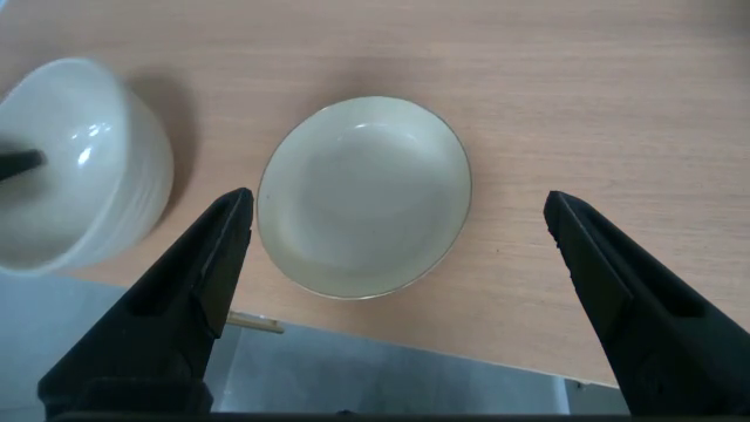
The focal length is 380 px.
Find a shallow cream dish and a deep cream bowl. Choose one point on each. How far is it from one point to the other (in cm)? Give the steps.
Shallow cream dish: pixel (365, 196), depth ≈ 27.3 cm
Deep cream bowl: pixel (76, 158), depth ≈ 32.6 cm
Difference in the image plane ≈ 25.1 cm
Depth difference = 32.6 - 27.3 = 5.3 cm
Distance = √(difference in the image plane² + depth difference²) = √(25.1² + 5.3²) = 25.7 cm
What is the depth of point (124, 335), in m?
0.067
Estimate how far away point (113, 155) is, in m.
0.329
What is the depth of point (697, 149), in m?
0.232
